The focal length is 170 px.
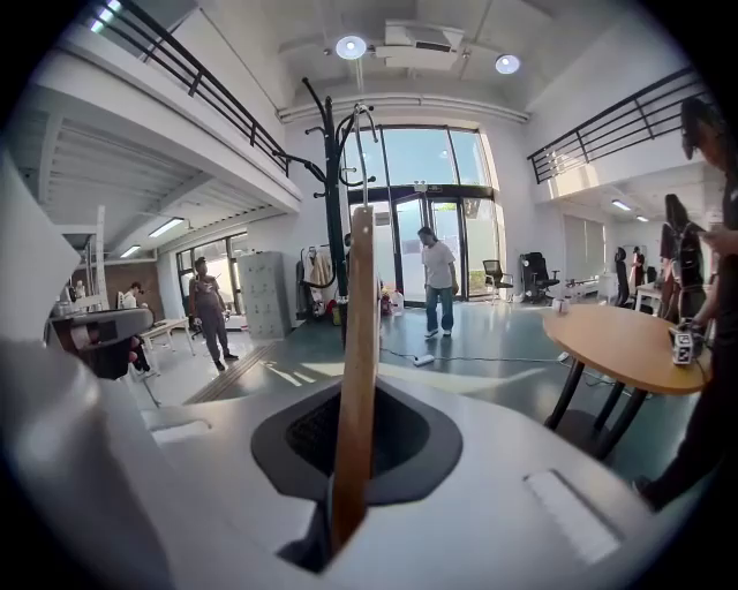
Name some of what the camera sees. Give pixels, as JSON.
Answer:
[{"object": "hanger", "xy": [355, 370]}]

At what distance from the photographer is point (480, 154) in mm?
3387

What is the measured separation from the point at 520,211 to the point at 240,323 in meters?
7.692

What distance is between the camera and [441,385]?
140.1 centimetres

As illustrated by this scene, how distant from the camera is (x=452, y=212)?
3.688 meters

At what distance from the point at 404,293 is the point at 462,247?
5.885 ft

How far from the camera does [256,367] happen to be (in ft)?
6.890

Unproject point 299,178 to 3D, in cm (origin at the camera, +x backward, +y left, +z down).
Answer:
(-344.1, 155.2, -255.6)

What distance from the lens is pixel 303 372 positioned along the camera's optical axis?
6.098ft

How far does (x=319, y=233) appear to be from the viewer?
361.5cm

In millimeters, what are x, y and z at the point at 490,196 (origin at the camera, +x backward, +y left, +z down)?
(-3532, -3090, -2344)

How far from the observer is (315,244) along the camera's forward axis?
11.955 ft

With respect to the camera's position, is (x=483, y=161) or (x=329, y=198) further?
(x=483, y=161)

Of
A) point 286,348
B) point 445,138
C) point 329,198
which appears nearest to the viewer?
point 329,198

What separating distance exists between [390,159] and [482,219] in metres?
2.664

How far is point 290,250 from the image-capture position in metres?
3.664

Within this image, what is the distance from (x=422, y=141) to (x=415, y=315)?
4.204 metres

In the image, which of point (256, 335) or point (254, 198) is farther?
point (256, 335)
